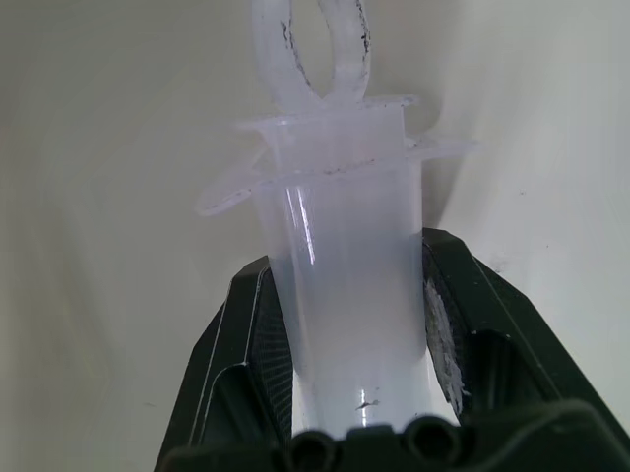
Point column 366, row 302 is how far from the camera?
78 mm
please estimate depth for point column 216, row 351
64 mm
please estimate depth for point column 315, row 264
76 mm
